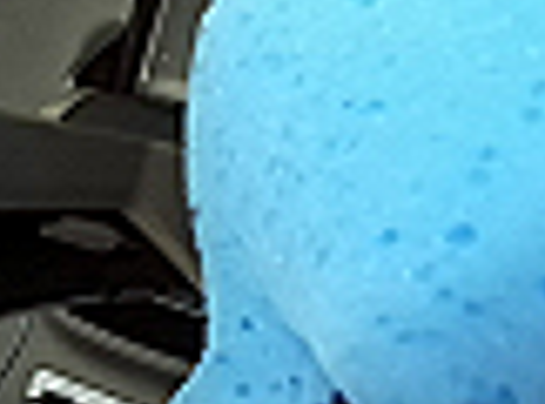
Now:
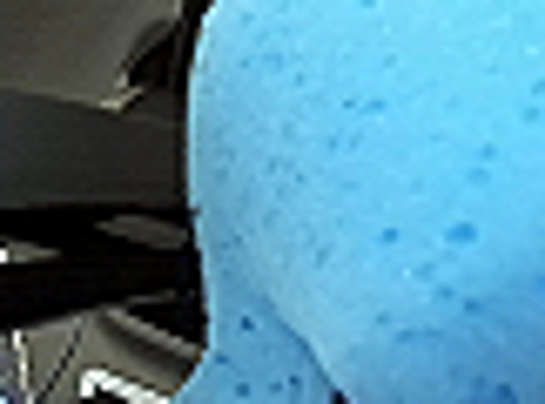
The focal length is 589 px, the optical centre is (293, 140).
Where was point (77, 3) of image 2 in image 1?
[28, 2]
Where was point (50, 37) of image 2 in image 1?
[0, 35]
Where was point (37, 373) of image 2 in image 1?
out of view
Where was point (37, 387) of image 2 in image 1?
out of view
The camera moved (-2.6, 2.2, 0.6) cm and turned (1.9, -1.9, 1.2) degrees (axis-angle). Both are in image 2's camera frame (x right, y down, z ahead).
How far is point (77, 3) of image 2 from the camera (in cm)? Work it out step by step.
Same point in image 1: (28, 2)
Lens distortion: small
With the camera's turn undone = (28, 2) rotated by (-1.9, 1.9, -1.2) degrees = (50, 29)
Parallax in x = 50 − 77 = -27 px
Pixels from centre = 50 − 293 = -243 px
Depth = (focal length × move right − pixels from centre × move ahead) ÷ parallax = (589 × (-2.6) − (-243) × 0.6) ÷ (-27) = (-1531.4 − (-145.8)) ÷ (-27) = -1385.6 ÷ (-27) = 51.3 cm
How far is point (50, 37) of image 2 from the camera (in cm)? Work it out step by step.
Same point in image 1: (0, 35)
Lens distortion: small
With the camera's turn undone = (0, 35) rotated by (-1.9, 1.9, -1.2) degrees = (24, 62)
Parallax in x = 24 − 50 = -26 px
Pixels from centre = 24 − 293 = -269 px
Depth = (focal length × move right − pixels from centre × move ahead) ÷ parallax = (589 × (-2.6) − (-269) × 0.6) ÷ (-26) = (-1531.4 − (-161.4)) ÷ (-26) = -1370 ÷ (-26) = 52.7 cm
